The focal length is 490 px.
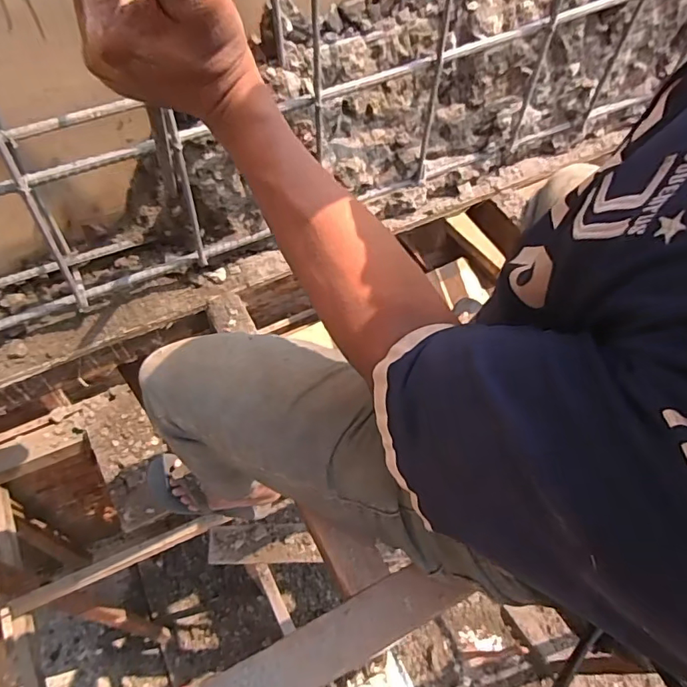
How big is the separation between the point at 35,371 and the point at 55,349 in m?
0.04

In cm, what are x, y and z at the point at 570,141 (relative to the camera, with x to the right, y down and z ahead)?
(36.1, -32.2, 84.9)

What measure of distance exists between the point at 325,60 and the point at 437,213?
269 mm

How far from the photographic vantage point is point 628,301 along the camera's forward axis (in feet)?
0.56

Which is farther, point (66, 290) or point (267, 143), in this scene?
point (66, 290)

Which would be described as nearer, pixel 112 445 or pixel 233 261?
pixel 233 261

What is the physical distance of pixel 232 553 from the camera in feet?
4.98

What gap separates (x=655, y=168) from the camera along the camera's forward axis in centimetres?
19.5

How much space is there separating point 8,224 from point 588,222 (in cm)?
64.1

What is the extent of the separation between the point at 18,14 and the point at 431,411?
0.54m

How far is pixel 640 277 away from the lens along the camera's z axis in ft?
0.56

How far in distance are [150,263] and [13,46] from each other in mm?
267

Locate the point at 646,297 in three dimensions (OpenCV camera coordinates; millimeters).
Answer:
(95, -14, 164)

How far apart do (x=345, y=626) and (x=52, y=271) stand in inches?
21.47

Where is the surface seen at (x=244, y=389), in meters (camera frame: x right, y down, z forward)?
(-0.099, 0.046, 0.479)

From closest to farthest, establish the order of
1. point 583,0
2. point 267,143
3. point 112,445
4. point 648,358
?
point 648,358
point 267,143
point 583,0
point 112,445

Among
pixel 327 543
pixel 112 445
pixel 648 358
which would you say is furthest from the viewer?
pixel 112 445

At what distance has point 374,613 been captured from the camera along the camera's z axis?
453mm

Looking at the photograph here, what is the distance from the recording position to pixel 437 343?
0.29 meters

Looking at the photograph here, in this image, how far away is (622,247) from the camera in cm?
18.9

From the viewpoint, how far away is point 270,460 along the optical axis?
17.71 inches

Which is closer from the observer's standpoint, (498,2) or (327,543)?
(327,543)

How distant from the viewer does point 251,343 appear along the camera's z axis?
0.53 metres
